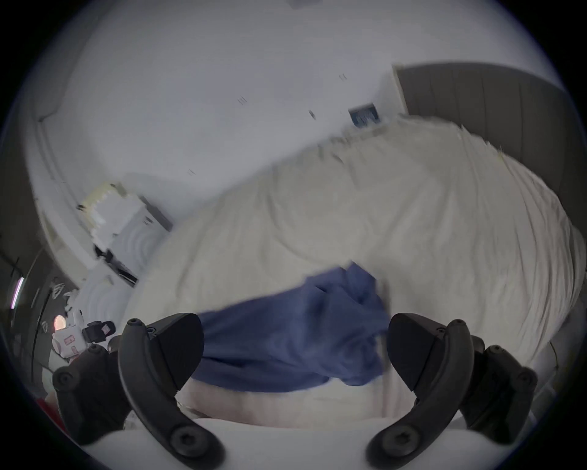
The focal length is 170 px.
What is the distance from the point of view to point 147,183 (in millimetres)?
1178

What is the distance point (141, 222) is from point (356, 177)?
1659 mm

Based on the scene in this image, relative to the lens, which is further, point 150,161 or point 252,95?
point 150,161

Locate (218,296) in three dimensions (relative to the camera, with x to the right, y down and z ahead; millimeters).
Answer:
(-200, 165, 417)

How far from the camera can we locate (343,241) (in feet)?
1.199

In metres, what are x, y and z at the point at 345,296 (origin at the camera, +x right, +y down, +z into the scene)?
(0.077, 0.090, 0.237)

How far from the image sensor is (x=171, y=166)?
1098 millimetres

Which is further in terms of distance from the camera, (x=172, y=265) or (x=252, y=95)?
(x=252, y=95)

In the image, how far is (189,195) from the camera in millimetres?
1276

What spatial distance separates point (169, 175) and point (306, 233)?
1.366 metres

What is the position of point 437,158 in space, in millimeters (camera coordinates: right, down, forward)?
(440, -232, 374)

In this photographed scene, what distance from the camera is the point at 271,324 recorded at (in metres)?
0.296

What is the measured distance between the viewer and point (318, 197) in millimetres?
529

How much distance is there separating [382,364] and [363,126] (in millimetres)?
1172

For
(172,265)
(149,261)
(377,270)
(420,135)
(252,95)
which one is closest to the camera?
(377,270)

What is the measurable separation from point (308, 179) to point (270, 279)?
43.9 centimetres

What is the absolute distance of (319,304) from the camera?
245mm

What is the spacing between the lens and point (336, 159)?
26.80 inches

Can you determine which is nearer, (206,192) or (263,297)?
(263,297)

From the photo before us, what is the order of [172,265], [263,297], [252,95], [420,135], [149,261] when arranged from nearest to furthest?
1. [263,297]
2. [420,135]
3. [172,265]
4. [252,95]
5. [149,261]

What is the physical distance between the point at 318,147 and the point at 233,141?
0.558m

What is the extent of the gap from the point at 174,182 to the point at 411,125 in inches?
65.64

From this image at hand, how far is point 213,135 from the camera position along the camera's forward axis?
968mm
